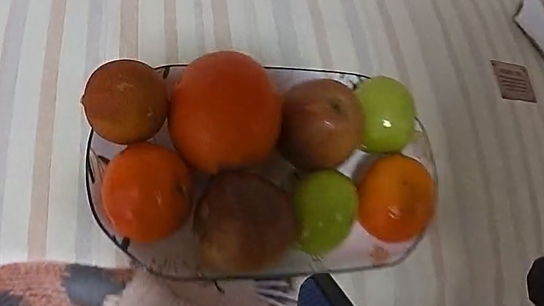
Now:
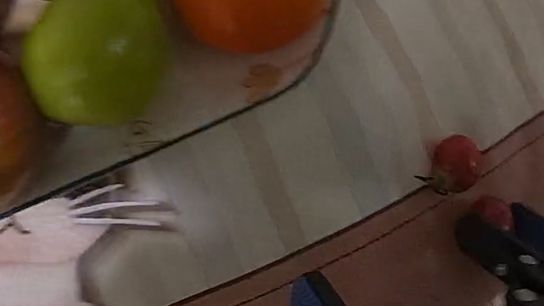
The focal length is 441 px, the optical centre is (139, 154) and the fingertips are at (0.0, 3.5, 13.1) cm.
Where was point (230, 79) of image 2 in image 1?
[364, 248]
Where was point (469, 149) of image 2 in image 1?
out of view
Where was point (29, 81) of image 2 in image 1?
[293, 216]
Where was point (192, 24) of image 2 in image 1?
[365, 215]
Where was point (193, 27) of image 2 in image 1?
[365, 217]
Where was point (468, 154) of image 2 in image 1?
out of view
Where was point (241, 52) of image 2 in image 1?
[376, 238]
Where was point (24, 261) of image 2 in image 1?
out of view
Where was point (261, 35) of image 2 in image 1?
[391, 235]
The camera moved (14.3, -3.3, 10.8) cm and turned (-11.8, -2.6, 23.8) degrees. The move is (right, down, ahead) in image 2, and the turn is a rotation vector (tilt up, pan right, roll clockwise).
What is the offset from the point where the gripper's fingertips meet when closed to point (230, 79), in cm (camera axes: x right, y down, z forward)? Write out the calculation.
In image 1: (364, 248)
Lens distortion: too large to triangulate
Estimated depth ≈ 17.5 cm
Right of the camera ≈ 3.7 cm
Down from the camera ≈ -3.1 cm
Offset = (right, down, depth) − fingertips = (3.7, -3.1, 17.5) − (0.0, 3.5, 13.1) = (3.7, -6.6, 4.4) cm
Between the fingers? no
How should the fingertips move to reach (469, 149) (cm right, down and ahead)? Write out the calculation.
In image 1: out of view, so can't triangulate
Estimated depth ≈ 15.6 cm
Right of the camera ≈ 14.7 cm
Down from the camera ≈ -0.2 cm
Offset = (right, down, depth) − fingertips = (14.7, -0.2, 15.6) − (0.0, 3.5, 13.1) = (14.7, -3.7, 2.5) cm
Between the fingers? no
